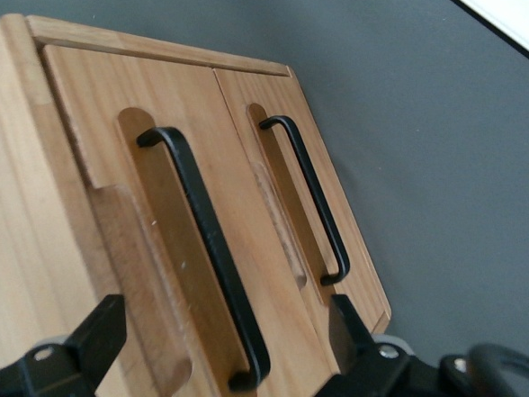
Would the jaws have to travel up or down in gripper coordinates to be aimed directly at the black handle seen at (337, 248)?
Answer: To aim directly at the black handle seen at (337, 248), the end effector must shift, in its own frame, down.
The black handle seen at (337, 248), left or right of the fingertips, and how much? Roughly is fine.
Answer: To be in line with the black handle seen at (337, 248), the fingertips should slide 4 inches right.
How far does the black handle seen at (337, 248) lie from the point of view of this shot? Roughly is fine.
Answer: In camera coordinates, the black handle seen at (337, 248) has a depth of 12 inches.
